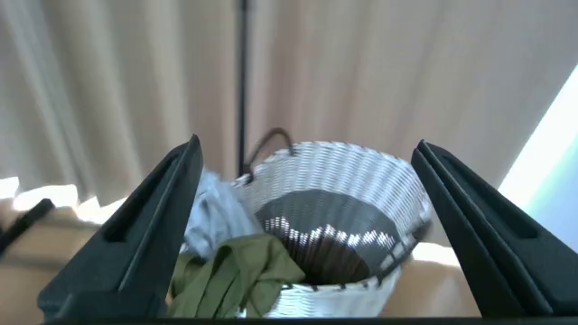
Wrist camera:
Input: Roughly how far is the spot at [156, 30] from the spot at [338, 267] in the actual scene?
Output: The spot at [338, 267] lies at a distance from the spot at [156, 30] of about 77.2cm.
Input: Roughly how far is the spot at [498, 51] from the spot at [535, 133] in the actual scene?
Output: The spot at [535, 133] lies at a distance from the spot at [498, 51] of about 24.5cm.
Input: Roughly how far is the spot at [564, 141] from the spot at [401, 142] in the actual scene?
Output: The spot at [401, 142] lies at a distance from the spot at [564, 141] of about 38.7cm.
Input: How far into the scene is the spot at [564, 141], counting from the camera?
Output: The spot at [564, 141] appears at a camera distance of 72.4cm.
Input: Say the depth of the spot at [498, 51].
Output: In camera coordinates, the spot at [498, 51] has a depth of 75.9cm.
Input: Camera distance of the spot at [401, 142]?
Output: Looking through the camera, the spot at [401, 142] is about 91.7cm away.
